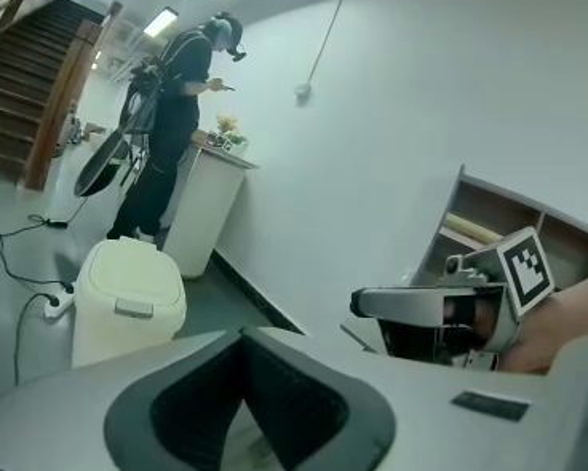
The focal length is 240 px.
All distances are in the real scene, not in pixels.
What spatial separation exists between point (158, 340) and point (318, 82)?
158.4cm

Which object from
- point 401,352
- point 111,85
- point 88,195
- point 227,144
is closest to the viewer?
point 401,352

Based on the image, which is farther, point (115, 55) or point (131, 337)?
point (115, 55)

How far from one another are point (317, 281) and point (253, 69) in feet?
5.882

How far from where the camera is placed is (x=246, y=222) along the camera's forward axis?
158.2cm

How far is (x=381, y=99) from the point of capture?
113.9 cm

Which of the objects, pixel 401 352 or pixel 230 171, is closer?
pixel 401 352

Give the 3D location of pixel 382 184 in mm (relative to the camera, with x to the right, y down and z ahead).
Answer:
(417, -230, 1112)

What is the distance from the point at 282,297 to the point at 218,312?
1.180ft

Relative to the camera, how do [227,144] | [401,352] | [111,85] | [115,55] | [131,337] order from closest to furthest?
[401,352] → [131,337] → [227,144] → [115,55] → [111,85]

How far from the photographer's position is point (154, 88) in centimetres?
86.8

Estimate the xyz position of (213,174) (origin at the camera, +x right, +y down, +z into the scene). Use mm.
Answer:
(-419, -319, 1188)

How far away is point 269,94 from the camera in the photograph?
1616mm

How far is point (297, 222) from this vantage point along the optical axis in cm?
135.4

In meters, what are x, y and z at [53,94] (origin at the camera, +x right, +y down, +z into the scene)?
(-1.569, -0.924, 0.942)

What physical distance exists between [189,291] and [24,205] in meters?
1.200

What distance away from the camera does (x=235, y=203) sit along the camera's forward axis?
5.487 ft

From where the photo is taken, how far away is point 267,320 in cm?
136.8

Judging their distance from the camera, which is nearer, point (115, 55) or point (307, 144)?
point (307, 144)

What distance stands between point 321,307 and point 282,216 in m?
0.556

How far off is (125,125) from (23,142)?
54.04 inches

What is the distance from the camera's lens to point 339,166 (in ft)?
4.085

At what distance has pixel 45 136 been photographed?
1.024 metres
